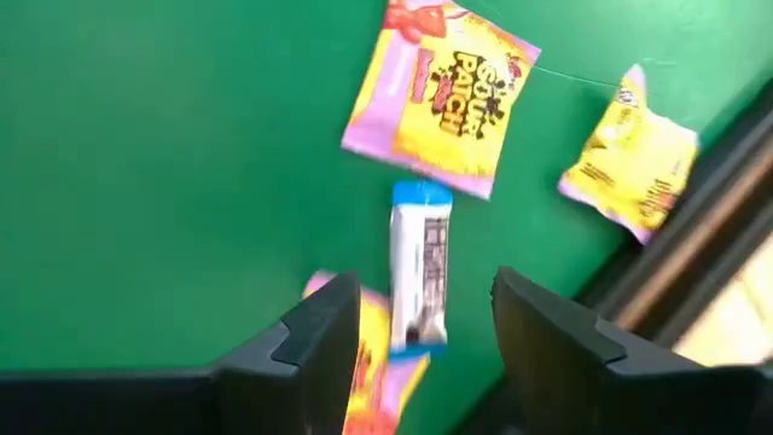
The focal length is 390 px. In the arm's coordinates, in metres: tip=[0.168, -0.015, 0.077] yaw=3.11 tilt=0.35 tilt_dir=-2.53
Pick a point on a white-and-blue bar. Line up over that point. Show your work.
White-and-blue bar: pixel (420, 280)
Spot straight below the gripper: (363, 228)
Gap right in the image ≈ 0.029 m
Gap up in the image ≈ -0.027 m
Image right, in the arm's axes = (cos(yaw), sin(yaw)) = (cos(3.11), sin(3.11)) = (-1.000, 0.032)
Image up, in the arm's axes = (-sin(yaw), cos(yaw)) = (-0.032, -1.000)
Move = gap right · image right + gap up · image up = 0.029 · (-1.000, 0.032) + (-0.027) · (-0.032, -1.000) = (-0.028, 0.028) m
Goal = tip + move = (0.168, -0.015) + (-0.028, 0.028) = (0.140, 0.013) m
Distance to move = √((-0.028)² + 0.028²) = 0.040 m
Already lined up (within 0.02 m)? 0.040 ≥ 0.02, so no
